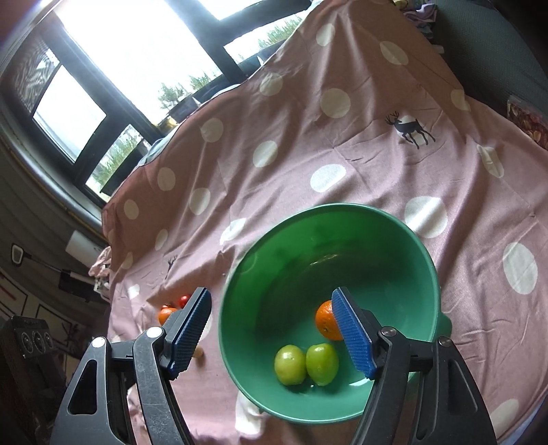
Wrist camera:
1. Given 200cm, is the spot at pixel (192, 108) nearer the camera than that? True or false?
True.
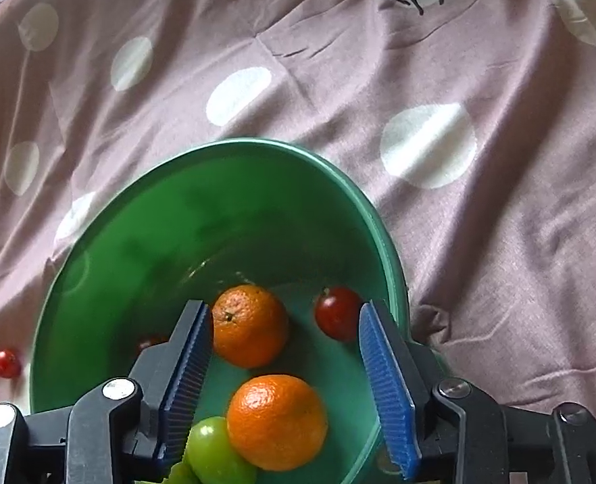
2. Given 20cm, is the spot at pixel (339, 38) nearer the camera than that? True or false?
False.
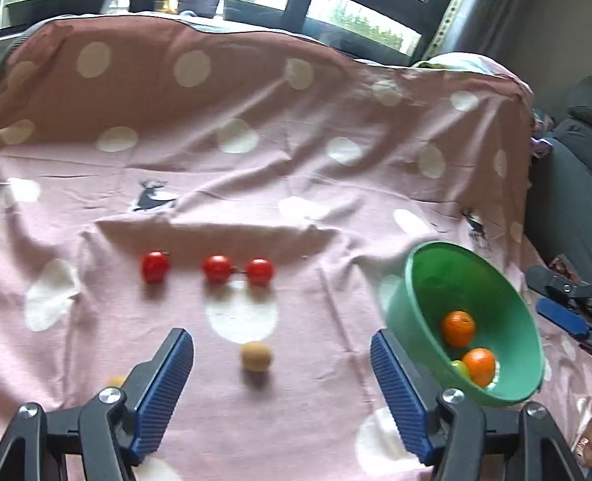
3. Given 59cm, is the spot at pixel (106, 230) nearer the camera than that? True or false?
True.
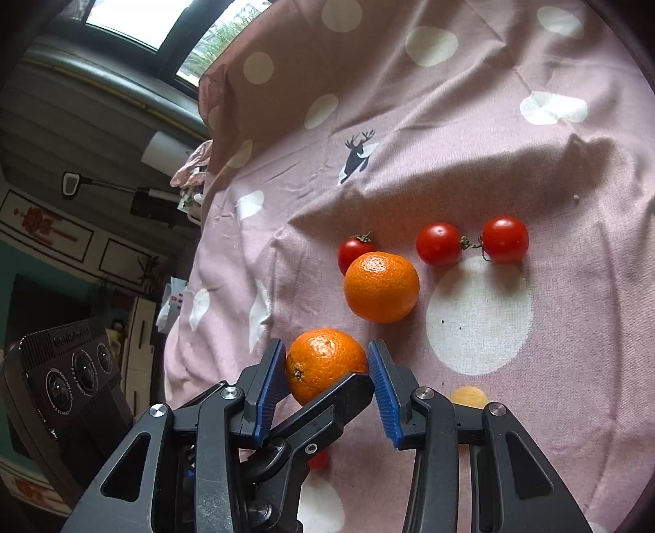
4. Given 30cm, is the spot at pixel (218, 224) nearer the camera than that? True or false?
False.
